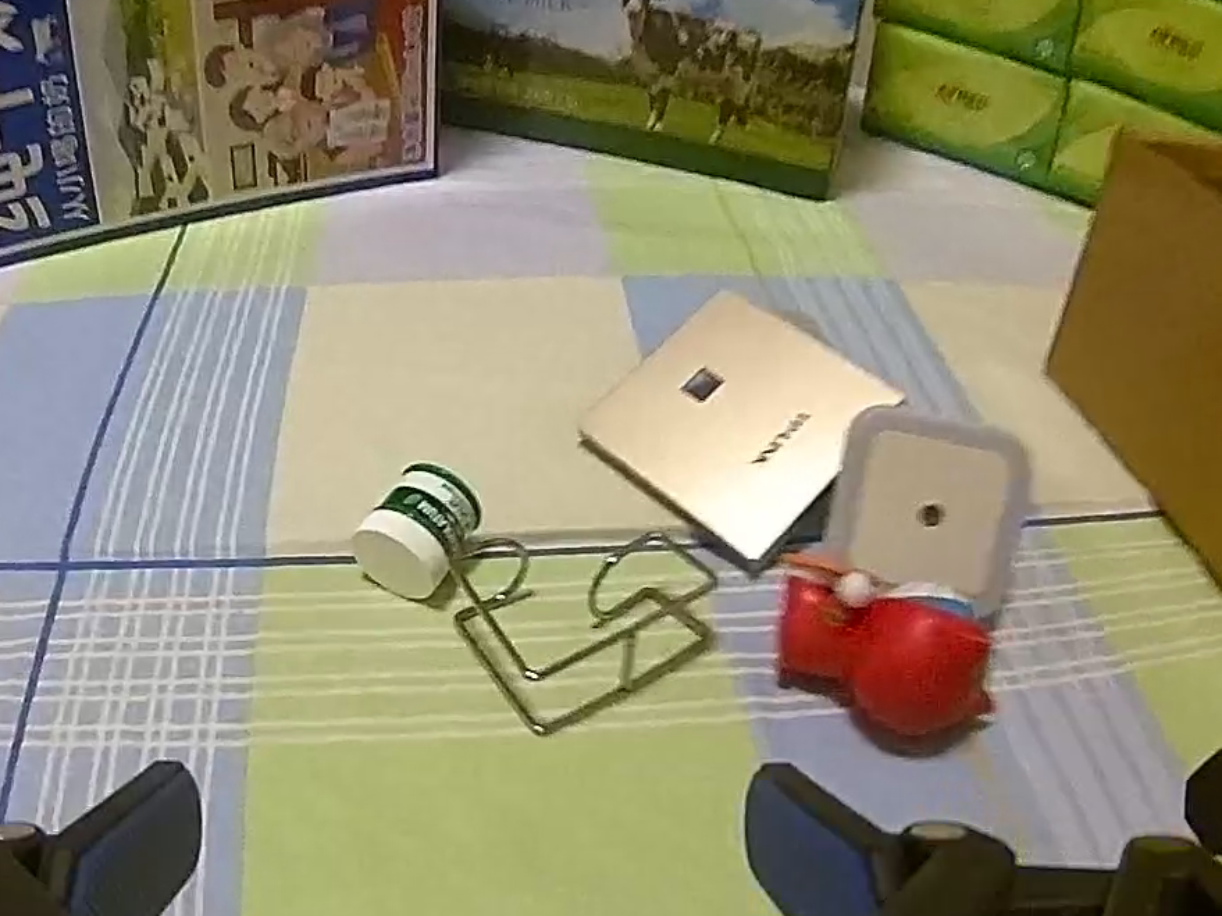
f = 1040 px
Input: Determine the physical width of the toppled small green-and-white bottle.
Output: 30 millimetres
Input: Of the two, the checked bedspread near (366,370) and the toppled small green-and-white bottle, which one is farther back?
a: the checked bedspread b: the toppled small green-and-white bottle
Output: a: the checked bedspread
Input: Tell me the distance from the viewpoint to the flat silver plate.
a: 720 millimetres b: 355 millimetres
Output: b: 355 millimetres
